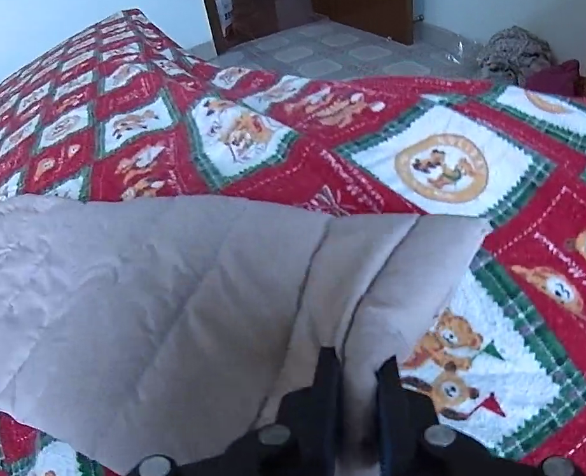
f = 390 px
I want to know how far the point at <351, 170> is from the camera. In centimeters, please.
21.0
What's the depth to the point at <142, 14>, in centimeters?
98.3
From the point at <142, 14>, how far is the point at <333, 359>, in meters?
1.228
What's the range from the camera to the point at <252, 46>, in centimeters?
224.6
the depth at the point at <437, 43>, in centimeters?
168.6
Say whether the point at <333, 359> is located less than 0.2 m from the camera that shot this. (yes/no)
Yes
